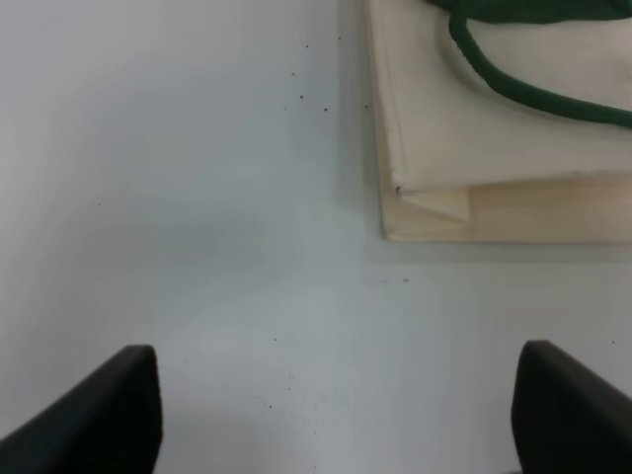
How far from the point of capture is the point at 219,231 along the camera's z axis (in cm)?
42.2

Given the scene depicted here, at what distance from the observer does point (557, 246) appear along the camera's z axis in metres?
0.43

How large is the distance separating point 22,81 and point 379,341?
35.4 centimetres

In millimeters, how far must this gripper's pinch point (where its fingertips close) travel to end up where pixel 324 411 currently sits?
248

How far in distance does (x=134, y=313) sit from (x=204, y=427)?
8.9 cm

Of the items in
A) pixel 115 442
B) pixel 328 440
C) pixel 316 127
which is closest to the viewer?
pixel 115 442

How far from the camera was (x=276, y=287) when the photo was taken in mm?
402

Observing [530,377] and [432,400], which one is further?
[432,400]

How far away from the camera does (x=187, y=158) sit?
0.45 metres

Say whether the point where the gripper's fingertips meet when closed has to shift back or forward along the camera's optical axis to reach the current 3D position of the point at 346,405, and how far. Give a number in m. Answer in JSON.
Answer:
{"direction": "forward", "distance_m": 0.239}

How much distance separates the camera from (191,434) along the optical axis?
1.151ft

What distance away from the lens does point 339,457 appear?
0.35 m

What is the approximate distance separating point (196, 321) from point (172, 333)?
1.6 centimetres

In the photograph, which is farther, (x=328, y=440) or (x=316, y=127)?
(x=316, y=127)

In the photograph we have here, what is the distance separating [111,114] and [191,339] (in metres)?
0.20

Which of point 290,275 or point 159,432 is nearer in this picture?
point 159,432

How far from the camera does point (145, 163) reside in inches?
17.72

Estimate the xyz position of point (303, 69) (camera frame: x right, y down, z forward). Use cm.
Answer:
(-1.5, -14.5, 50.9)

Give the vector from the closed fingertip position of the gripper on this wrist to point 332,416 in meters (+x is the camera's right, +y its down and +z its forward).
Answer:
(0.003, 0.075, 0.235)

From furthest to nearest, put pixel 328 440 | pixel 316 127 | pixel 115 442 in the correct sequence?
pixel 316 127
pixel 328 440
pixel 115 442

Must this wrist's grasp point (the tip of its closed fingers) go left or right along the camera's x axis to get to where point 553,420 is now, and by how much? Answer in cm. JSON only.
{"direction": "right", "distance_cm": 3.7}

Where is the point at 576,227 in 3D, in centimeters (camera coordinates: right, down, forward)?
(17.9, -0.9, 42.4)

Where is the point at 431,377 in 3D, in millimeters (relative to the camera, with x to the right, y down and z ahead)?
(68, 85, 374)

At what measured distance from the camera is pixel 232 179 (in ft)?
1.46

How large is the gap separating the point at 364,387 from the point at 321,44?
30.5 cm

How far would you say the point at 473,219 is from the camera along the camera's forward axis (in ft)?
1.37

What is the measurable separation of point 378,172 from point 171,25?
23.5 centimetres
